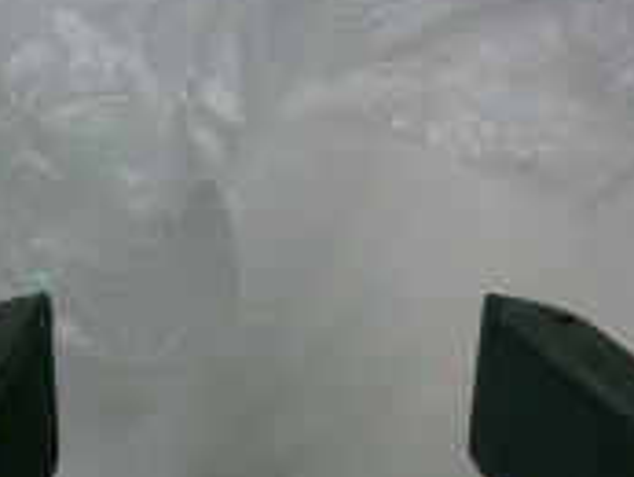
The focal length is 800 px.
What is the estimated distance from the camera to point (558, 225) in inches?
7.58

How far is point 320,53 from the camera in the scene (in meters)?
0.225

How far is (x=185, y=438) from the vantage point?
0.538ft

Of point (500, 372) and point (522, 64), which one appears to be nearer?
point (500, 372)

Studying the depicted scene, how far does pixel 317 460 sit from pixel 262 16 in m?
0.129

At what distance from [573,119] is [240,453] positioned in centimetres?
11.8

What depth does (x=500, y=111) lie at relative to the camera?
213mm

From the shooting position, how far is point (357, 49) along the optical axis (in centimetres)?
22.6

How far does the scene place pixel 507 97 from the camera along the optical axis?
8.48 inches

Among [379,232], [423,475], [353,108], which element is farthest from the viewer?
[353,108]

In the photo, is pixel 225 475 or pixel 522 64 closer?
pixel 225 475

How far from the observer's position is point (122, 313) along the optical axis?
179 millimetres

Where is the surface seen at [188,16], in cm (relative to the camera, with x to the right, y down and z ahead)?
(-3.7, -6.3, 22.8)

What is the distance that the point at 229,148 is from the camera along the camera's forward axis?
0.206 meters

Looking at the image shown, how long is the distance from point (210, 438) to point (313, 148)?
0.081 metres

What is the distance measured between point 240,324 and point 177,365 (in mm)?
17

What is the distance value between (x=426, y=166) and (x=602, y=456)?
0.129 meters

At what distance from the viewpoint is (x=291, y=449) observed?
16.2 cm

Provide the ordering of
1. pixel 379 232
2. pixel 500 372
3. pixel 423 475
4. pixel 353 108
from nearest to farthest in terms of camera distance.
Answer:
pixel 500 372 → pixel 423 475 → pixel 379 232 → pixel 353 108

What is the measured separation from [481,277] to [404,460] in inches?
1.85

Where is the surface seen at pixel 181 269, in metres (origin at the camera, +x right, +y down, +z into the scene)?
(-0.032, 0.007, 0.185)

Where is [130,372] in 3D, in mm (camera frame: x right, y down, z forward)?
(-42, 30, 173)

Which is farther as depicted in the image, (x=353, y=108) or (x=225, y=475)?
(x=353, y=108)
